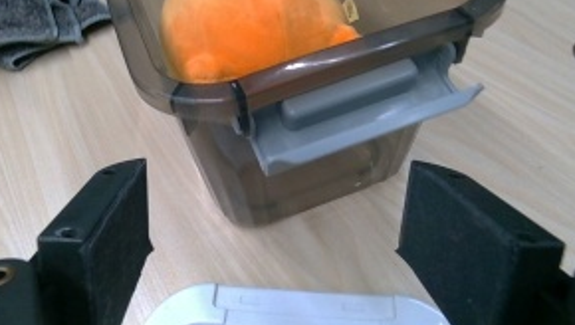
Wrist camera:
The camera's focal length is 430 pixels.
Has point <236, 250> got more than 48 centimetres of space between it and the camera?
No.

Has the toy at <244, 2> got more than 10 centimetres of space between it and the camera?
Yes.

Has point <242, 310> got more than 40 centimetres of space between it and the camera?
No.

